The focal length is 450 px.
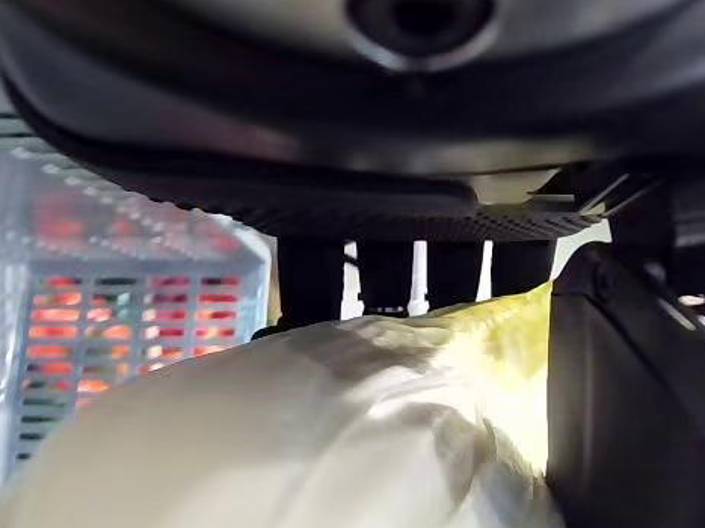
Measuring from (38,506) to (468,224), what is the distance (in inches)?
3.34

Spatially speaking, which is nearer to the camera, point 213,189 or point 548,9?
point 548,9

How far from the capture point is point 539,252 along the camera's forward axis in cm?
11.2

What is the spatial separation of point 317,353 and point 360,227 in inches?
1.09

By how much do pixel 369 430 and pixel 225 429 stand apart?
0.079 ft

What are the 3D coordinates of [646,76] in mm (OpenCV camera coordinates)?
(29, -19, 43)

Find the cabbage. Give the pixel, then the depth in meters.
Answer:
(296, 489), 0.065 meters

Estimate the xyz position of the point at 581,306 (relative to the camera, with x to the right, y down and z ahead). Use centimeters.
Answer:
(3.3, 0.6, 6.1)

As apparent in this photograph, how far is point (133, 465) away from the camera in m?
0.076

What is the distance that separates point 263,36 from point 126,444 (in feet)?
0.226

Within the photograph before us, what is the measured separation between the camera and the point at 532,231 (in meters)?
0.080

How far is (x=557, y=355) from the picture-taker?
0.069 m

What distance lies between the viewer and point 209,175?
6.4 cm

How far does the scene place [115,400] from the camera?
0.093 meters

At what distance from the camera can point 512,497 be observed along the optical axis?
6.8 centimetres

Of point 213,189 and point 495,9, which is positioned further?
point 213,189

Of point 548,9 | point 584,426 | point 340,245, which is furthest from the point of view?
point 340,245

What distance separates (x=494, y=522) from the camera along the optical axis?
0.211 feet
